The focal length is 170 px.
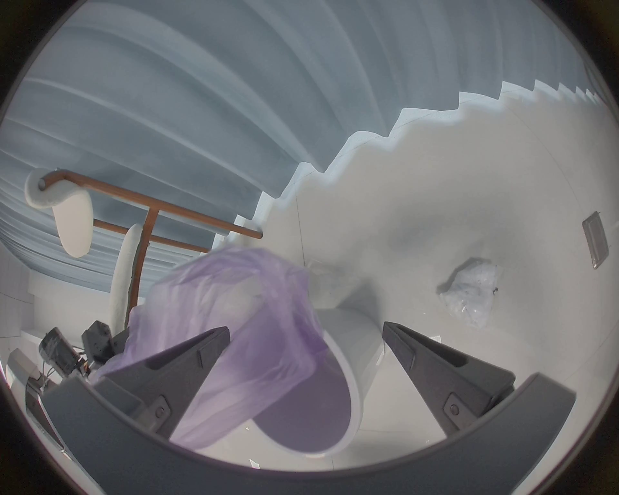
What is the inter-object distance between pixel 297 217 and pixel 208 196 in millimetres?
315

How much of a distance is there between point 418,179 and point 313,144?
282mm

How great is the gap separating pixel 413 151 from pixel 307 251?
40.4cm

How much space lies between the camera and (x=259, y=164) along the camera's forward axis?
0.460 m

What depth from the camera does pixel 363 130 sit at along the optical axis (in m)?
0.410

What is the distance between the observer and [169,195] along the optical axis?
433 mm

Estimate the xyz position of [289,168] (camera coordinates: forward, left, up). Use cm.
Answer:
(53.4, 6.6, 27.0)

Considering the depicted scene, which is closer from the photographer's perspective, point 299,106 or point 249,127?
point 299,106

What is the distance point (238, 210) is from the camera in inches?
23.94

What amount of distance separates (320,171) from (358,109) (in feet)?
0.682

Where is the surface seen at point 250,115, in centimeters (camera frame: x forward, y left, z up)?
(33.5, 14.4, 33.0)

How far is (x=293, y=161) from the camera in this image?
526mm

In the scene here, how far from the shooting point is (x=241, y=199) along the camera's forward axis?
59.5cm

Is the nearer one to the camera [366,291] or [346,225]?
[366,291]

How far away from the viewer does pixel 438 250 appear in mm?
293

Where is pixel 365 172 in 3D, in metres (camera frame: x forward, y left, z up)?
(0.432, -0.158, 0.212)

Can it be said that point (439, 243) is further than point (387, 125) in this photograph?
No

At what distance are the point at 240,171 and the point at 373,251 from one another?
0.424m

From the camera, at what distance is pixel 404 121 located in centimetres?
38.1

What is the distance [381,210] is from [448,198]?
160mm

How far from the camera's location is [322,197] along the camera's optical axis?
1.652ft

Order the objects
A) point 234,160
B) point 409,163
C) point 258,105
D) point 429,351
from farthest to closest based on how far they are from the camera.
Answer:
point 234,160 → point 409,163 → point 258,105 → point 429,351

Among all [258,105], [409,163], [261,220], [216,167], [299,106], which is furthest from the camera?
[261,220]
